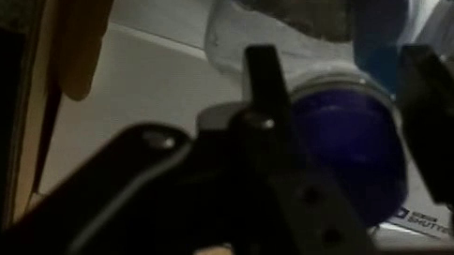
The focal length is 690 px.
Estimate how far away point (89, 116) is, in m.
0.340
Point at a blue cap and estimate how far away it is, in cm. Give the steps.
Position in the image: (347, 130)
Edges: (317, 90), (403, 200)
Size in pixels = √((403 − 317)² + (200 − 90)²) = 140 px
Real size ≈ 3.1 cm
Depth = focal length × real size ÷ size in pixels = 690 × 3.1 ÷ 140 = 15.3 cm
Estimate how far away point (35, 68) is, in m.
0.278
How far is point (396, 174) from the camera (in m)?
0.150
